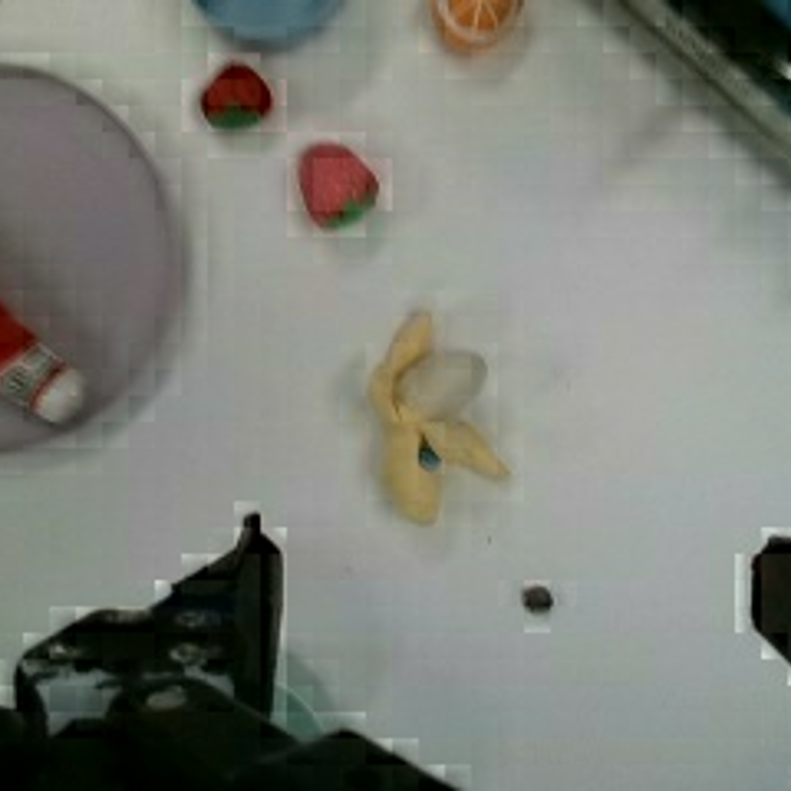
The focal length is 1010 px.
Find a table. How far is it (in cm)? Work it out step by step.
Pixel: (621, 377)
Endpoints: (299, 51), (299, 697)
Apparent size = 697 − 51 = 646 px
Physical size ≈ 39.0 cm
Depth = focal length × physical size ÷ apparent size = 1010 × 39.0 ÷ 646 = 61.0 cm
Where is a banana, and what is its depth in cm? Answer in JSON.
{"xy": [426, 416], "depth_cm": 58.2}
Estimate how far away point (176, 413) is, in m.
0.613
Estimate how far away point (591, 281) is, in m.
0.622
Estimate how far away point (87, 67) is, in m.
0.604
